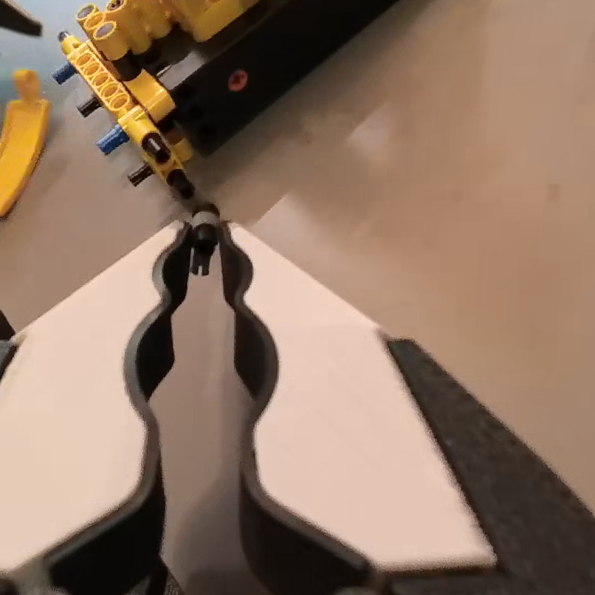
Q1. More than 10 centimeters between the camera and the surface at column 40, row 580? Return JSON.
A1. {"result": false}

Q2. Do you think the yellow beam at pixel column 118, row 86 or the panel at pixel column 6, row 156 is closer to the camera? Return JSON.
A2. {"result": "yellow beam"}

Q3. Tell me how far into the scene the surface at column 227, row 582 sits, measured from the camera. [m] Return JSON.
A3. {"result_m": 0.135}

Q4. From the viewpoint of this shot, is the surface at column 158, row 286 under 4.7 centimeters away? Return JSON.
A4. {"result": false}

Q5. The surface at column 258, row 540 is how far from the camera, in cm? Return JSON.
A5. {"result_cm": 7.6}

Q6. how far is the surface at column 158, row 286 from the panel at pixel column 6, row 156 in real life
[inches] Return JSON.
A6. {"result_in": 6.6}

